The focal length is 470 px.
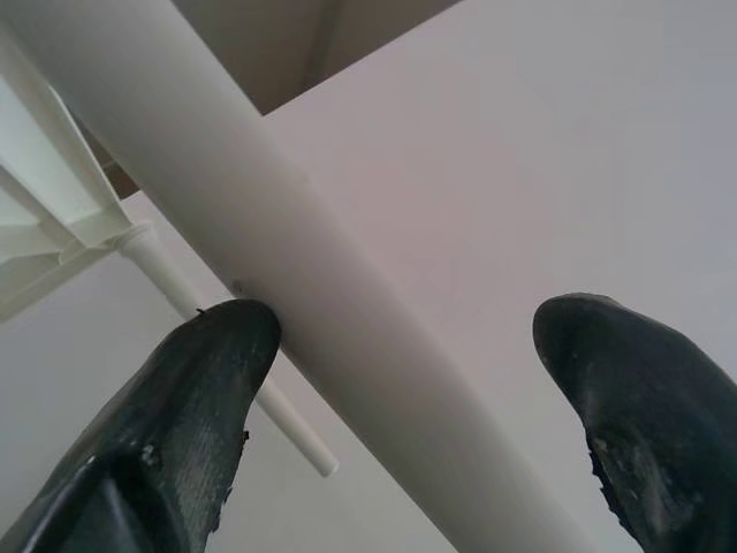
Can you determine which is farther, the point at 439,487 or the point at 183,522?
the point at 439,487

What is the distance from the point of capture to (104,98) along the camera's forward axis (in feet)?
0.257

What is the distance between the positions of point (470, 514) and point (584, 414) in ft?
0.109

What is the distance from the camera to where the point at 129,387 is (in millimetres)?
62

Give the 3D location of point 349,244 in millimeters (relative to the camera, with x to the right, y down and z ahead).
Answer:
(-4, -5, 96)

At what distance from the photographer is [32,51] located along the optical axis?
8.1 cm

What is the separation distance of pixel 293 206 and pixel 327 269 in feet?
0.046

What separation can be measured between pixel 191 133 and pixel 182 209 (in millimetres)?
15

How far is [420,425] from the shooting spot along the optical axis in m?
0.097

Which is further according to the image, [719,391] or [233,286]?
[233,286]

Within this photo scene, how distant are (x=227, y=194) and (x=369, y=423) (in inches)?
2.17

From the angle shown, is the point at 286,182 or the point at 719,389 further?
the point at 286,182

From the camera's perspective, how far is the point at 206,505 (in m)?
0.067

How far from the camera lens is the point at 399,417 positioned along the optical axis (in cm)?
9.7

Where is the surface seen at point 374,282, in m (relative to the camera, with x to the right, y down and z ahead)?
(0.001, 0.003, 0.097)

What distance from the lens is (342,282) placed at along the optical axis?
94 millimetres

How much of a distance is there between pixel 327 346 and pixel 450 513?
0.145 feet

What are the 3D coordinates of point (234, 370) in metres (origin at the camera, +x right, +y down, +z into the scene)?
(-0.022, 0.016, 0.075)

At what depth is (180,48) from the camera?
0.080 meters

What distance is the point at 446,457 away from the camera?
3.78 inches

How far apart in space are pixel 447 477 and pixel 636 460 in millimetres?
40
